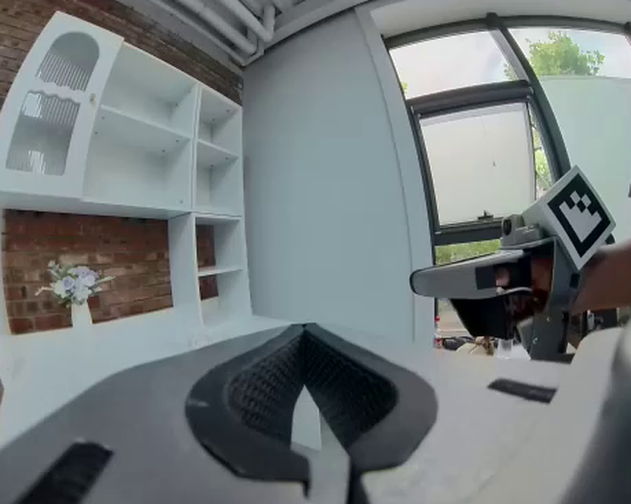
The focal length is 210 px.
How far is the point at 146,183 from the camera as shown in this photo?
747mm

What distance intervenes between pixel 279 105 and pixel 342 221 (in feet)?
3.14

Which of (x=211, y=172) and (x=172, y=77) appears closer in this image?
(x=172, y=77)

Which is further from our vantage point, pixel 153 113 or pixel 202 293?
pixel 202 293

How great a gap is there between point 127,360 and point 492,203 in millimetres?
1812

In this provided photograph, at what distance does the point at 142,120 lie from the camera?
517mm

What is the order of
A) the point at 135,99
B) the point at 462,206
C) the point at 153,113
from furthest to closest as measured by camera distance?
the point at 462,206 → the point at 153,113 → the point at 135,99

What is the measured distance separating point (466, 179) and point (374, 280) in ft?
2.67

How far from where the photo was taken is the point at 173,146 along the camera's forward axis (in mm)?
746

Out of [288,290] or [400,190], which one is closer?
[400,190]

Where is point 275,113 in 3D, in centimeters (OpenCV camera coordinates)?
(-27.1, -96.7, 123.8)

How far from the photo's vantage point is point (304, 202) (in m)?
1.18

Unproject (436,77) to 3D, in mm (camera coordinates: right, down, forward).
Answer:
(820, -1100, 975)

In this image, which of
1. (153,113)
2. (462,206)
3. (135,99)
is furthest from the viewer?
(462,206)

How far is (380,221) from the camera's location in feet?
3.33

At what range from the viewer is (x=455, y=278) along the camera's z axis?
0.516ft

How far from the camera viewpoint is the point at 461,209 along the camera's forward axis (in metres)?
1.08

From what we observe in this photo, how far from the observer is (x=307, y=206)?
1.18 metres

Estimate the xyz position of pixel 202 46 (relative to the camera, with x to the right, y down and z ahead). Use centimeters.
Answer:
(-82.5, -151.3, 96.1)

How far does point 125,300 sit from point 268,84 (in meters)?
1.68

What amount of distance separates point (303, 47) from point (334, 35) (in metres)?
0.26

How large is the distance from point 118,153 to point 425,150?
1.60 m

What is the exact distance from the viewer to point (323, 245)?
3.774 feet
